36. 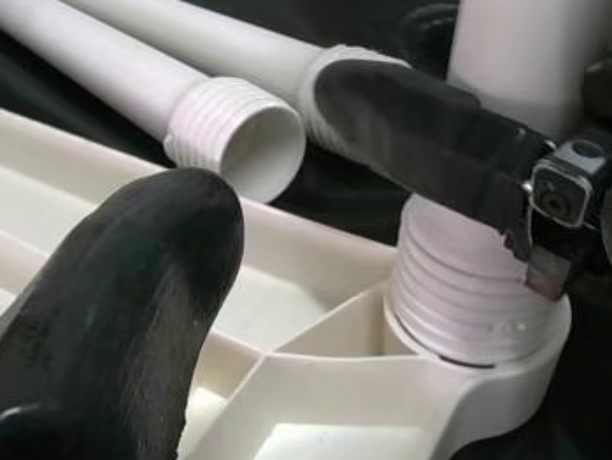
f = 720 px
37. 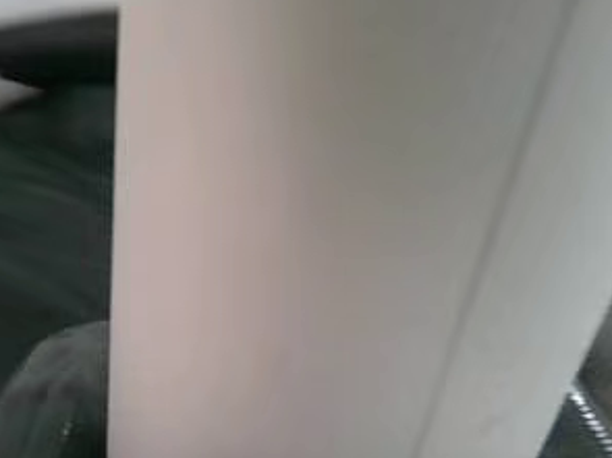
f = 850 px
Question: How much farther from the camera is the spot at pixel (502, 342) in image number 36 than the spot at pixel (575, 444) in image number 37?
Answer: 12.3 cm.

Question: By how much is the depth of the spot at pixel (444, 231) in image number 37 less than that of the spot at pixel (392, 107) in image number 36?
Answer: 9.3 cm.

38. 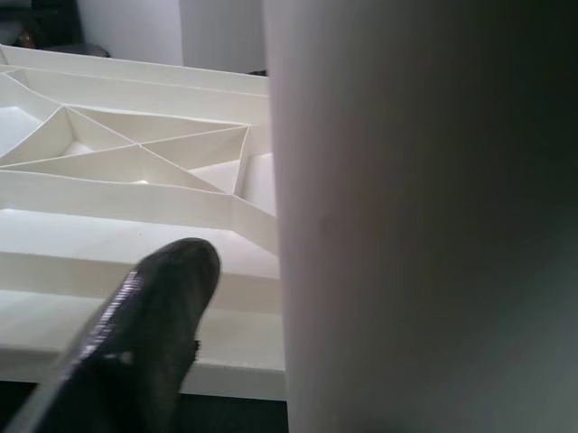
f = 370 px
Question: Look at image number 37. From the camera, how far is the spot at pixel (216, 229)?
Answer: 5.3 cm.

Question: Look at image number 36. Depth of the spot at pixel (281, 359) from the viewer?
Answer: 19.8 cm.

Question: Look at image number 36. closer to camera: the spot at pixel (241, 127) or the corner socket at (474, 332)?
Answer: The corner socket at (474, 332).

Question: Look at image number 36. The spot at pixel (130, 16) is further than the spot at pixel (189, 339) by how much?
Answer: 28.9 cm.

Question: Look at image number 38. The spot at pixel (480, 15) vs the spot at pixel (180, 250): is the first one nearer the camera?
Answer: Yes.

